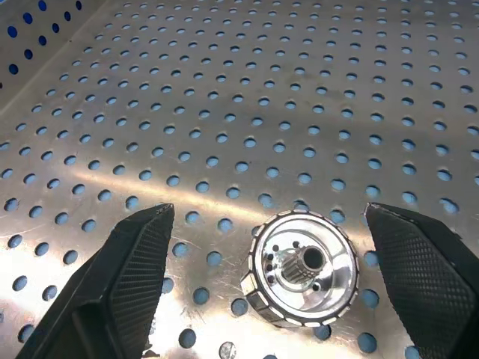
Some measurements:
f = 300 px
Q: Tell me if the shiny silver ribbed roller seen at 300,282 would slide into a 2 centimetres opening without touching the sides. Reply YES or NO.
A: NO
